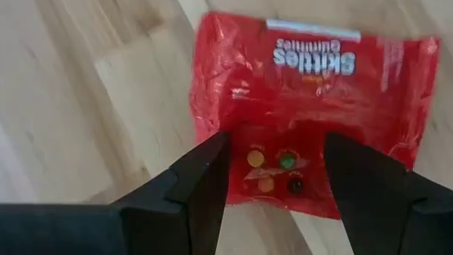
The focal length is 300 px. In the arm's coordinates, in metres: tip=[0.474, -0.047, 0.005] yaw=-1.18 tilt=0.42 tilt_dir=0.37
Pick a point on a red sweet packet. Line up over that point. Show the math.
Red sweet packet: at (315, 100)
Spot straight below the gripper: (280, 143)
Gap right in the picture ≈ 0.013 m
Gap up in the picture ≈ 0.016 m
Picture right, in the arm's axes = (cos(yaw), sin(yaw)) = (cos(-1.18), sin(-1.18)) = (0.381, -0.925)
Picture up, in the arm's axes = (-sin(yaw), cos(yaw)) = (0.925, 0.381)
Move = gap right × picture right + gap up × picture up = 0.013 × (0.381, -0.925) + 0.016 × (0.925, 0.381) = (0.020, -0.006) m
Goal = tip + move = (0.474, -0.047) + (0.020, -0.006) = (0.494, -0.053) m
Distance to move = √(0.020² + (-0.006)²) = 0.021 m
Lined up before the move (within 0.02 m)? 0.021 ≥ 0.02, so no
